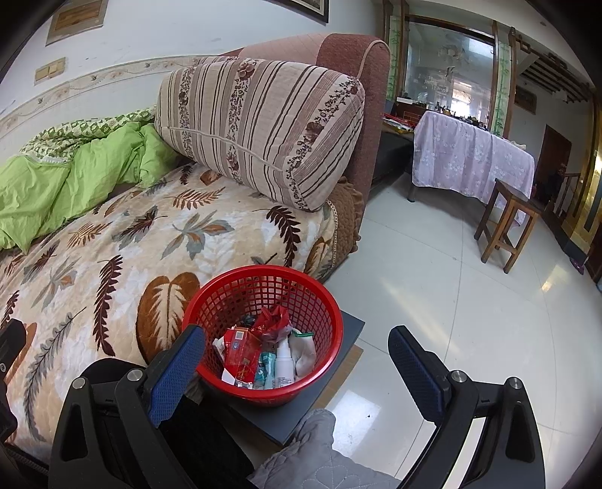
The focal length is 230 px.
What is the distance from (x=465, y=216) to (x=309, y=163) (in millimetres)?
1857

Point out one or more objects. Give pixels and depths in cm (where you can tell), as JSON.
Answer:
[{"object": "striped bolster cushion", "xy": [260, 127], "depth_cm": 44.6}, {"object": "crumpled red wrapper", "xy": [272, 321], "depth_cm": 34.1}, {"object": "wooden stool", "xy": [507, 222]}, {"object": "white spray bottle", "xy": [284, 361], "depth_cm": 33.0}, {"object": "grey quilted cloth", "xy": [320, 454], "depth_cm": 23.1}, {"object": "lilac cloth", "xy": [474, 158], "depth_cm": 115.7}]

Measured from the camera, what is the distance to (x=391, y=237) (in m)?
1.241

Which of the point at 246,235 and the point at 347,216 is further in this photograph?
the point at 347,216

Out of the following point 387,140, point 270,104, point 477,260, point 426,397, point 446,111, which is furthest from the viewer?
point 446,111

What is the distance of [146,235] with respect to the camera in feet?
1.416

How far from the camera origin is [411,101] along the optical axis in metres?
2.174

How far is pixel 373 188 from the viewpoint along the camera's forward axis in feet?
5.884

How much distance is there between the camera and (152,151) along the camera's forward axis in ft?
2.112

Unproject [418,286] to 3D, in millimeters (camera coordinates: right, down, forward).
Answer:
(558, 119, 950)

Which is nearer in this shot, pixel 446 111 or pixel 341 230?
pixel 341 230

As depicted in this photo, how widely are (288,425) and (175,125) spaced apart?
902mm

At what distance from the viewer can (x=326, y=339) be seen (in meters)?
0.309

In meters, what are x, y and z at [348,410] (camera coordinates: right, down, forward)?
(0.150, 0.439, 0.561)

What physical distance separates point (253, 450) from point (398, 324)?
670mm

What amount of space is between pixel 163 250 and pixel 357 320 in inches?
17.32

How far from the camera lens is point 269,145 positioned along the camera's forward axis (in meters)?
0.441

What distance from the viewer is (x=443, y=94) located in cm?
205.4
